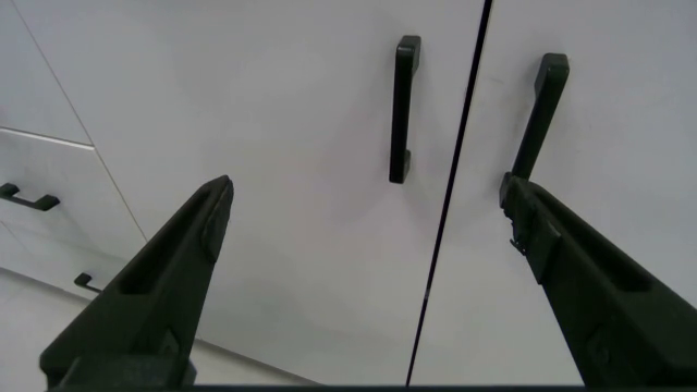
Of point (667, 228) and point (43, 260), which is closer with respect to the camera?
point (667, 228)

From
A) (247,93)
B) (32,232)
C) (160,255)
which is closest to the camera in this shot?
(160,255)

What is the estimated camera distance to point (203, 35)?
0.854 feet

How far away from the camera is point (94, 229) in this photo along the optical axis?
545mm

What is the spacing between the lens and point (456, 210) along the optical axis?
0.933 ft

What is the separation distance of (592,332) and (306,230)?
29.6 cm

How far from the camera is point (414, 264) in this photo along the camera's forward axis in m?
0.34

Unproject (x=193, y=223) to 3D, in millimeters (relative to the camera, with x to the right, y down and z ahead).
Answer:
(-42, 7, 98)

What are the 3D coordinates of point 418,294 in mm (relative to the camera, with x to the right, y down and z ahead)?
(76, 100, 366)

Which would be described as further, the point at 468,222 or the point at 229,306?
the point at 229,306

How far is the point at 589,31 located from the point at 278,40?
186 mm

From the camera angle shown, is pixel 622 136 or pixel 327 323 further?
pixel 327 323

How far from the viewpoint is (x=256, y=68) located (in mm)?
263

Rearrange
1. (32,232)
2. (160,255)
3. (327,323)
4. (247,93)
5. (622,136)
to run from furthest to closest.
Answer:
(32,232) → (327,323) → (247,93) → (622,136) → (160,255)

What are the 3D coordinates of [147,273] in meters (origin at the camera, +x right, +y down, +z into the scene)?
(-0.046, 0.018, 0.083)

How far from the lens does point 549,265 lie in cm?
10.0

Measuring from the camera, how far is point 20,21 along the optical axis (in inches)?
12.48

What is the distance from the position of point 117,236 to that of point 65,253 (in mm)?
227

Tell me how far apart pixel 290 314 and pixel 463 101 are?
0.37 metres

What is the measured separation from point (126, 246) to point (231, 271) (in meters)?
0.20

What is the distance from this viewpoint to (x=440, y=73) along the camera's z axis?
0.22 meters

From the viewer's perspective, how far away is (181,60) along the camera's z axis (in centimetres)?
28.1

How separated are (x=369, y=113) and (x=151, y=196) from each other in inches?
12.03
